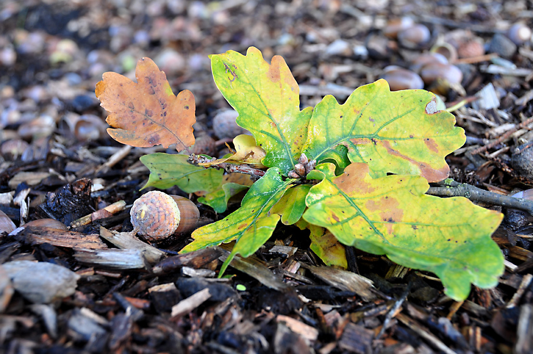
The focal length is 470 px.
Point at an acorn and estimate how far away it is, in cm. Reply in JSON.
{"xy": [163, 215], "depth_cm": 16.9}
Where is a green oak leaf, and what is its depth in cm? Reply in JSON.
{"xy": [409, 225], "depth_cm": 14.6}
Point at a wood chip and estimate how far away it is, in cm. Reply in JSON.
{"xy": [61, 238], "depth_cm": 16.5}
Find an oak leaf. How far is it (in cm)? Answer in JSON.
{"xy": [147, 109], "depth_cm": 16.7}
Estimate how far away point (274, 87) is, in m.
0.172
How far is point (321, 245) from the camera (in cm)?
16.3
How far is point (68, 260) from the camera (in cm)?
15.8
